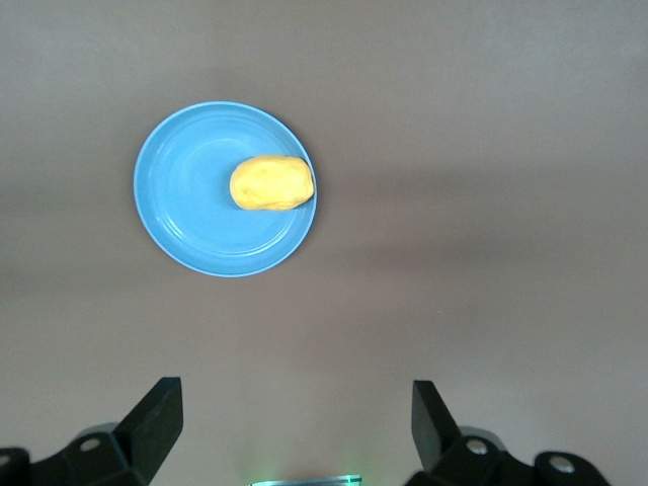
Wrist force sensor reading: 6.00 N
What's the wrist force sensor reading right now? 6.00 N
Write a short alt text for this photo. A yellow, potato-like object sits on a blue plate on a plain grayish surface, with black gripper fingers at the bottom edge.
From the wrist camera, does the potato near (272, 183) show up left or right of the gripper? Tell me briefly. Left for the potato near (272, 183).
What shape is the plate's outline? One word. Round
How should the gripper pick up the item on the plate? Close the fingers gently across its narrower side and lift straight up so the plate doesn't shift.
